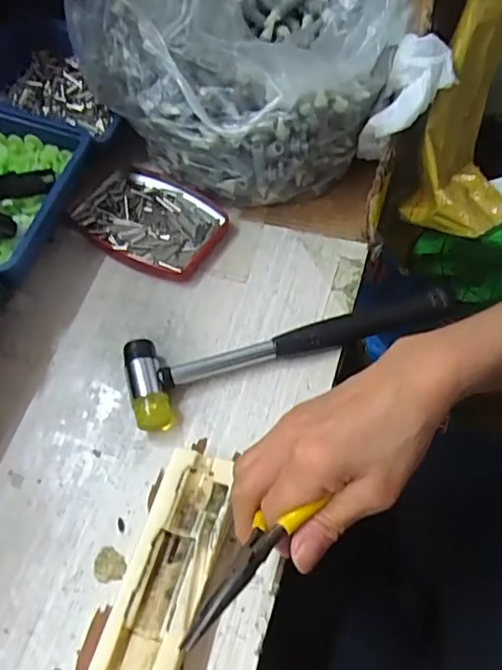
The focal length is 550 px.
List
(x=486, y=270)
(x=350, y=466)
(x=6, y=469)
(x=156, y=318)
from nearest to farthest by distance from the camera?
(x=350, y=466) < (x=6, y=469) < (x=156, y=318) < (x=486, y=270)

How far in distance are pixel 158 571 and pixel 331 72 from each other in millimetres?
351

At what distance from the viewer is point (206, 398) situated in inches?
15.06

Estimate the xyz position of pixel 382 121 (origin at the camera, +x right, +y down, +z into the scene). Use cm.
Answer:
(9.7, -15.7, 40.8)

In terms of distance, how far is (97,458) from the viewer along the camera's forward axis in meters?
0.367

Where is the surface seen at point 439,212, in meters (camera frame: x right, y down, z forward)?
(0.140, -0.090, 0.408)

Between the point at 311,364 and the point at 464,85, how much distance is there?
239 mm

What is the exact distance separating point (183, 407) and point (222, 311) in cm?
8.0

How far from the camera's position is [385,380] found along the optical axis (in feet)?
0.900

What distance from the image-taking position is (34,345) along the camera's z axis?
0.416 m

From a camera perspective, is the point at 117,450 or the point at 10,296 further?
the point at 10,296

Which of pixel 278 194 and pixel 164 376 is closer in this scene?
pixel 164 376

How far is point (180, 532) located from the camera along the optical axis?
1.063ft

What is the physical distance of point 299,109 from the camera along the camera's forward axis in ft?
1.330

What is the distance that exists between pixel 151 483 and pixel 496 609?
9.20 inches

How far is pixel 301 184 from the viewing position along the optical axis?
17.62 inches

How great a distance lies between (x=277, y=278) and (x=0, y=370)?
0.695ft

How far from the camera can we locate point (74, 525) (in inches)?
13.63

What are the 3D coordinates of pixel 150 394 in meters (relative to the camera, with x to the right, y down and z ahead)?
(-0.065, 0.039, 0.361)

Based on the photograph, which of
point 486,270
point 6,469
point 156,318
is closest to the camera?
point 6,469

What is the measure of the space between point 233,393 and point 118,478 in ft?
0.305

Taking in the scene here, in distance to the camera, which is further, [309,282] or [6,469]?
[309,282]

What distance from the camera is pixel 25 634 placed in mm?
317
